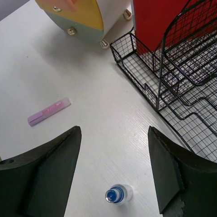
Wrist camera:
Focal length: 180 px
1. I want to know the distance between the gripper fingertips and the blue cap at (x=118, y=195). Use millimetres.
147 mm away.
